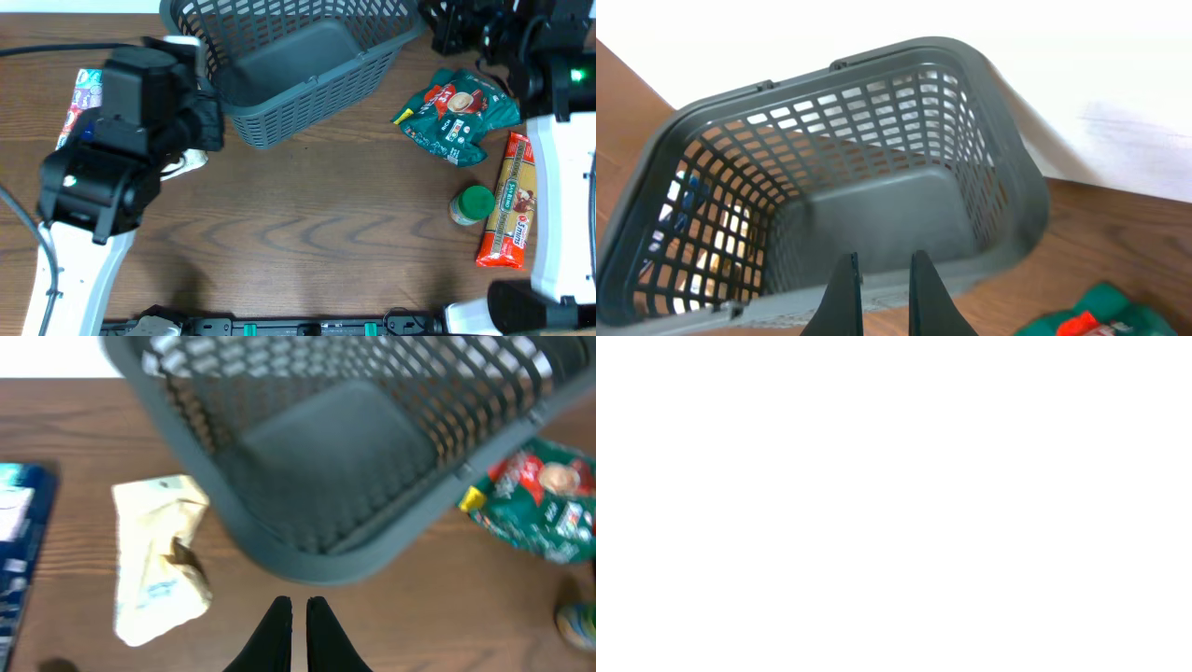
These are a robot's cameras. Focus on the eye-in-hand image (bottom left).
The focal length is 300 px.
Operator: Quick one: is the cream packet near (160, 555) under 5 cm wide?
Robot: no
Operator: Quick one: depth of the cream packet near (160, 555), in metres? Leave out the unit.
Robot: 0.388
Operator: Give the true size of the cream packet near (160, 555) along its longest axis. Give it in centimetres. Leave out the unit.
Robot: 21.6
